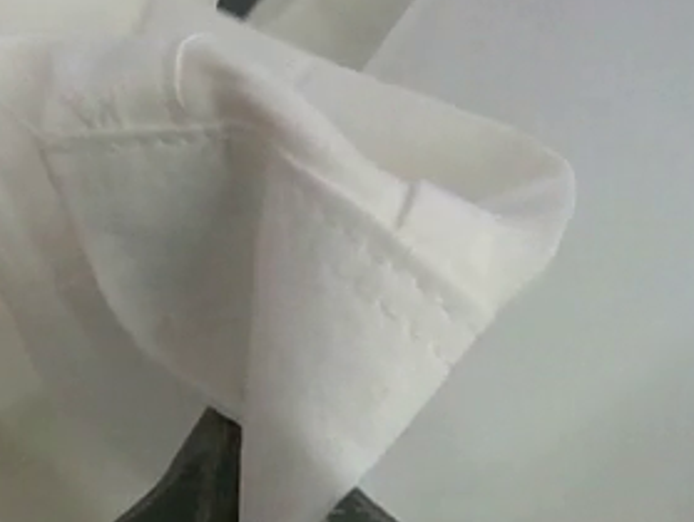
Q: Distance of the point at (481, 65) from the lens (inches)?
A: around 6.8 in
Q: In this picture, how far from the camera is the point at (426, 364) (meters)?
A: around 0.106 m
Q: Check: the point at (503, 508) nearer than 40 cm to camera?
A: yes
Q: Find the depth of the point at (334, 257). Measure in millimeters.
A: around 104 mm
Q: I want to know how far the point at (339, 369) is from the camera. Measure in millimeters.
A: around 105 mm
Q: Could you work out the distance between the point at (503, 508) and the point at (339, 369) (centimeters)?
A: around 9.7 cm
